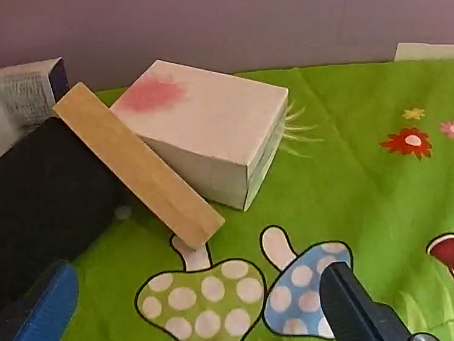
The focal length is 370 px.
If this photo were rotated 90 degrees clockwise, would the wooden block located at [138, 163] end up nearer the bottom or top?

Top.

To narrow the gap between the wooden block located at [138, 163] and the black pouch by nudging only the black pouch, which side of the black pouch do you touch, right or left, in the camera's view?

Left.

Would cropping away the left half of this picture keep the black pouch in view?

No.

